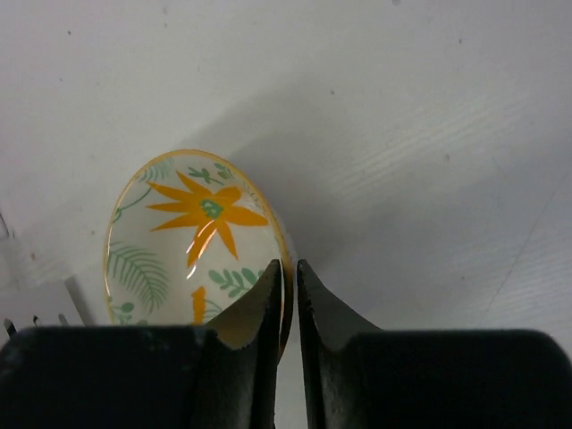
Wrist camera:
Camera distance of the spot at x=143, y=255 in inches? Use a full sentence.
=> In camera coordinates, the spot at x=143, y=255 has a depth of 7.7 inches.
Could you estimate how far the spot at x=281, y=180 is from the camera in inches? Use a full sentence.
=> The estimated depth of the spot at x=281, y=180 from the camera is 8.3 inches.
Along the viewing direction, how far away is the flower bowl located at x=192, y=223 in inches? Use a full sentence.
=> The camera sees the flower bowl located at x=192, y=223 at a depth of 8.0 inches.
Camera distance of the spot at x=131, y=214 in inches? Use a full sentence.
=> The camera sees the spot at x=131, y=214 at a depth of 7.4 inches.
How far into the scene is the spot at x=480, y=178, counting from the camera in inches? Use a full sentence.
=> From the lens, the spot at x=480, y=178 is about 7.0 inches away.
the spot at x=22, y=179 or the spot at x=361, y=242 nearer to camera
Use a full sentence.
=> Of the spot at x=22, y=179 and the spot at x=361, y=242, the one in front from the camera's view is the spot at x=361, y=242.
